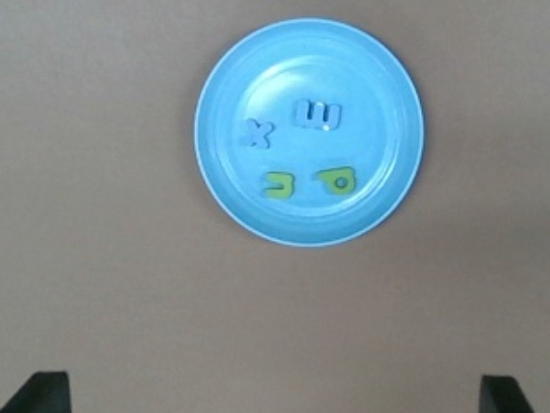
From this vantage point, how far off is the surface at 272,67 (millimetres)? About 606mm
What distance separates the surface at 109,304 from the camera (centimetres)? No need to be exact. About 67cm
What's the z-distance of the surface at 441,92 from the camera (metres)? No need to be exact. About 0.61m
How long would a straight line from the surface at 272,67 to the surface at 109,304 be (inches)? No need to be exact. About 11in
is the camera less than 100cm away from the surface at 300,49 Yes
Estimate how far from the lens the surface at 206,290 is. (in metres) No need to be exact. About 0.66m
